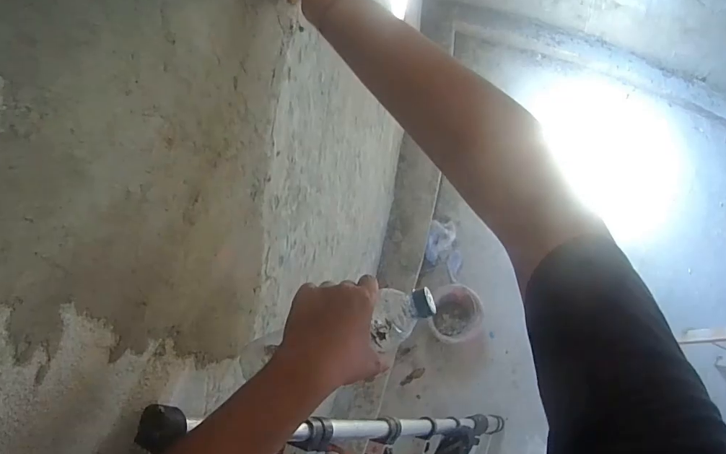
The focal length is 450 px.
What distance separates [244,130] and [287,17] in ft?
0.531

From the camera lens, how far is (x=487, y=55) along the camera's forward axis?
254.5cm

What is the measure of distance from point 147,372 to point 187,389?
0.105m

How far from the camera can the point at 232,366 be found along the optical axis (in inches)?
21.14

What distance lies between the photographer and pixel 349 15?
33.7cm

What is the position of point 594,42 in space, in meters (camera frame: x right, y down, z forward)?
(1.472, -1.090, 2.275)

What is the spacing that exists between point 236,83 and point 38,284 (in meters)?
0.264

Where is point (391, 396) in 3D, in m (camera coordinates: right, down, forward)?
(0.161, 0.779, 1.975)

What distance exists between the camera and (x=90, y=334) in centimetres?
24.8

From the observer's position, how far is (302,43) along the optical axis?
1.793 ft

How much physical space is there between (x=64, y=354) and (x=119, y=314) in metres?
0.059

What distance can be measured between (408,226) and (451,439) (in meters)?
1.129

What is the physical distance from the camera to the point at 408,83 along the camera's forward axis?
13.74 inches

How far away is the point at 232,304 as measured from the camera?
0.496 m

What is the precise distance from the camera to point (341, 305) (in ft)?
1.300

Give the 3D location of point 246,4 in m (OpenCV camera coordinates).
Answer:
(-0.098, -0.211, 0.372)

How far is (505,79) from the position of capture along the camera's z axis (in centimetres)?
258.4
